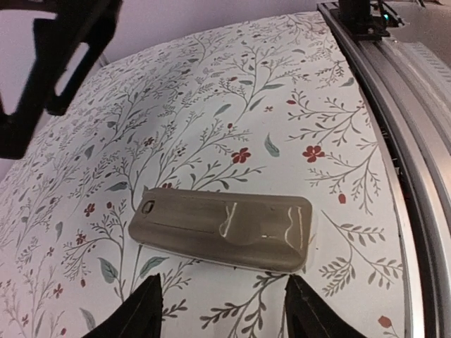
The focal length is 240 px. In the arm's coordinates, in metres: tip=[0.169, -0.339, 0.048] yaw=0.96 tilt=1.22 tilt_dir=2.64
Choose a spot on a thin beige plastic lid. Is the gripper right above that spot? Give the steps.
Thin beige plastic lid: at (254, 232)
Going straight down, the gripper lands at: (247, 304)
Gap right in the image ≈ 0.011 m
Gap up in the image ≈ 0.038 m
Image right, in the arm's axes = (cos(yaw), sin(yaw)) = (cos(0.96), sin(0.96)) = (0.574, 0.819)
Image up, in the arm's axes = (-sin(yaw), cos(yaw)) = (-0.819, 0.574)
Move = gap right × image right + gap up × image up = 0.011 × (0.574, 0.819) + 0.038 × (-0.819, 0.574) = (-0.025, 0.031) m
New position = tip + move = (0.169, -0.339) + (-0.025, 0.031) = (0.144, -0.308) m
Length of the move = √((-0.025)² + 0.031²) = 0.040 m
Lined up (within 0.02 m)? 0.040 ≥ 0.02, so no
